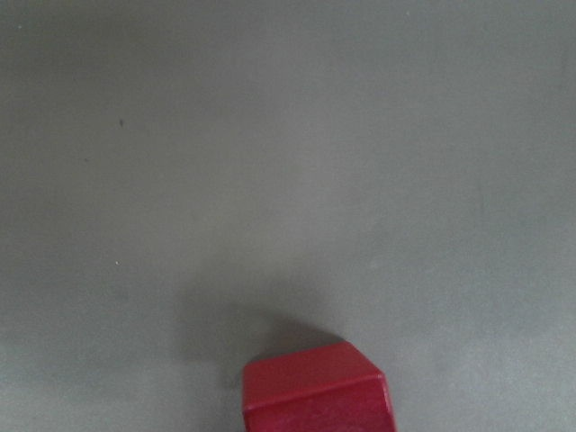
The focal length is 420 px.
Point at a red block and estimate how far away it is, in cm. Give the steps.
Location: (327, 389)
Edge pixels: (243, 387), (387, 387)
Size in the image = 387 − 243 = 144 px
Physical size ≈ 5.1 cm
Distance = focal length × physical size / size in the image = 420 × 5.1 / 144 = 14.9 cm
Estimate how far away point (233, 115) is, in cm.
19.3
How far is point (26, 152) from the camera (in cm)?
18.2
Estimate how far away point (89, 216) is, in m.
0.183
